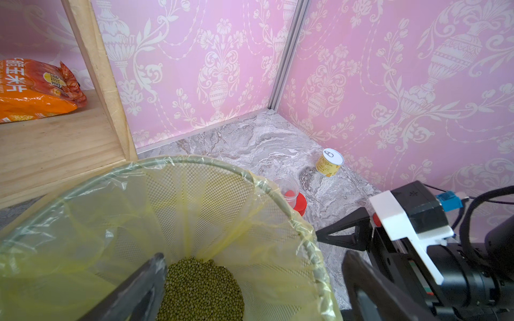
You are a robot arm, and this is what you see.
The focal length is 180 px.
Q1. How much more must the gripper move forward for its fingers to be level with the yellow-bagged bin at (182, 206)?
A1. Around 0.120 m.

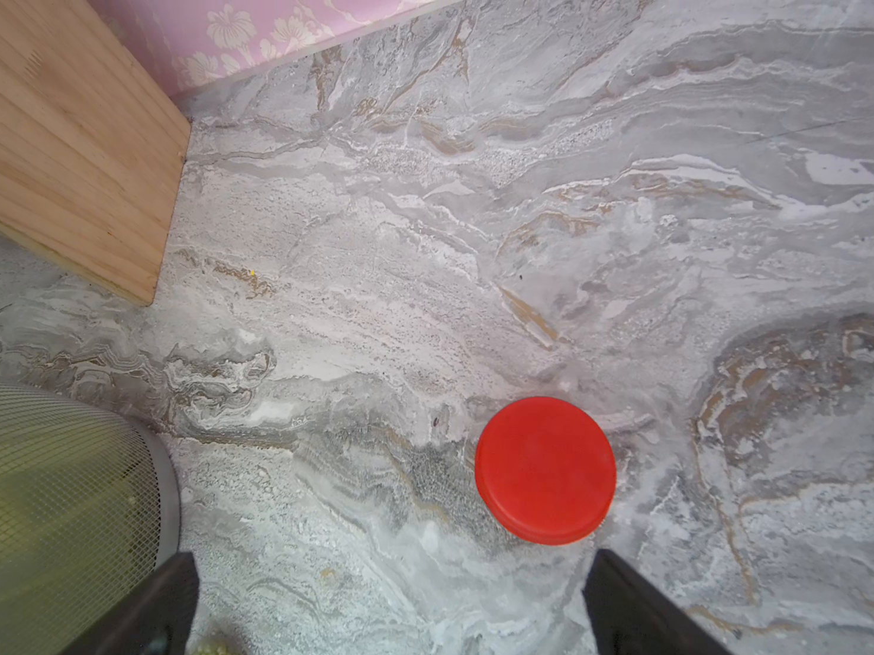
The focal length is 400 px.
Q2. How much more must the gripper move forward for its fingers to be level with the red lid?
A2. Around 0.093 m.

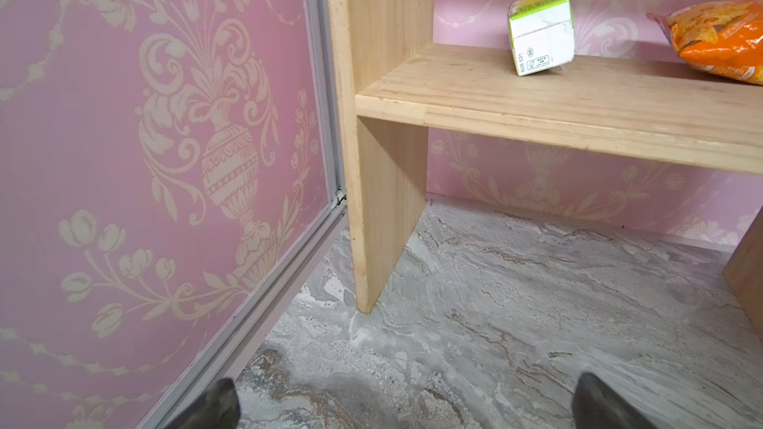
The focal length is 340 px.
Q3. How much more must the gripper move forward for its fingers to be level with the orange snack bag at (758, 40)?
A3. Around 0.201 m.

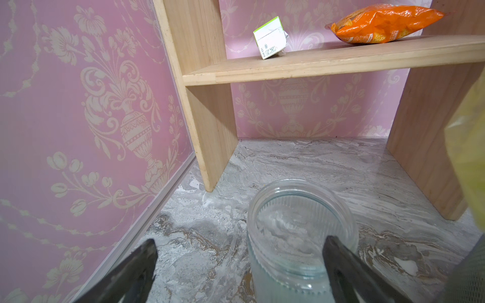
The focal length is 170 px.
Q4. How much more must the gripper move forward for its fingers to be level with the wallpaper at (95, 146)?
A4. Around 0.203 m.

